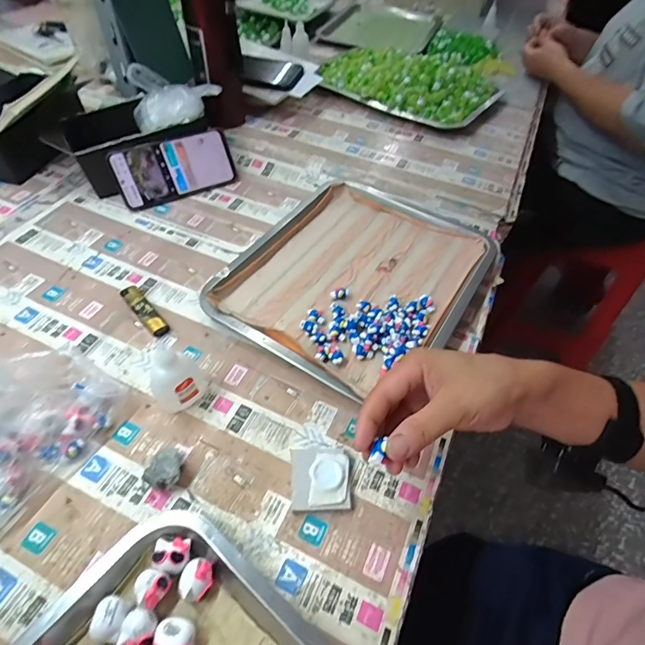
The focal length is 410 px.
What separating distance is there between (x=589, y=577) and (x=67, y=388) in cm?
52.0

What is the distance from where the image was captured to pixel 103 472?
357 mm

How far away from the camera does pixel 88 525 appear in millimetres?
330

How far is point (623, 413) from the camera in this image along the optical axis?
324 mm

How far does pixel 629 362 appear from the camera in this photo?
124.6 centimetres

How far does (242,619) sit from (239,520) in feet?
0.219

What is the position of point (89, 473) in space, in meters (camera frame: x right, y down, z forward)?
(-0.199, 0.129, 0.356)

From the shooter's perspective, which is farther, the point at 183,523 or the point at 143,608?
the point at 183,523

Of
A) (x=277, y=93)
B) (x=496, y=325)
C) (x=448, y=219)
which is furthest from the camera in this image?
(x=496, y=325)

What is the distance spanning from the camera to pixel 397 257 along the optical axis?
53.8cm

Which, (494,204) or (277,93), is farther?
(277,93)

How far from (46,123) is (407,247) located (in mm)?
517

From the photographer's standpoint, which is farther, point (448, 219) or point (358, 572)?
point (448, 219)

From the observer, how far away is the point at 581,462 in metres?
0.343

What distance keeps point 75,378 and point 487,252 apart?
47.9 cm

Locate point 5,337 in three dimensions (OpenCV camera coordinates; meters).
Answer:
(-0.333, 0.015, 0.439)

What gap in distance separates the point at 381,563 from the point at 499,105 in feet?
2.551

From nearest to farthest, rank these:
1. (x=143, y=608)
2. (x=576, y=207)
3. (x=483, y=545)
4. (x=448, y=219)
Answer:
(x=143, y=608) < (x=483, y=545) < (x=448, y=219) < (x=576, y=207)

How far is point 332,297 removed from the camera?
48.8 cm

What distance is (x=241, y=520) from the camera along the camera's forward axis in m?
0.336

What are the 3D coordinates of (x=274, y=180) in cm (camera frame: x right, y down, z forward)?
(-7.2, -21.7, 62.7)

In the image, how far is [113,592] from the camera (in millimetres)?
290

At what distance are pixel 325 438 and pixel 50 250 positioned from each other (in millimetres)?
418
